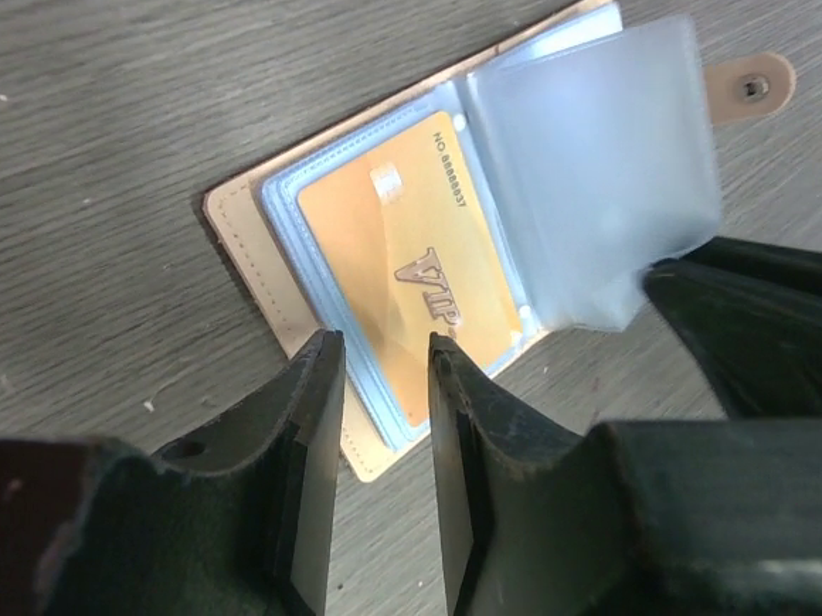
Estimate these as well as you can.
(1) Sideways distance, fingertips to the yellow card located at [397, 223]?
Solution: Right by 0.4 cm.
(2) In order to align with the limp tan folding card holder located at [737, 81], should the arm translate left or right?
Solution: Right.
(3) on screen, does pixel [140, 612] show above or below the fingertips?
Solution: Below.
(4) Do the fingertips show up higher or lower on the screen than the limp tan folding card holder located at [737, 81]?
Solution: Lower.
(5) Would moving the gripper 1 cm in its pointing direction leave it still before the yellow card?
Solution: Yes.
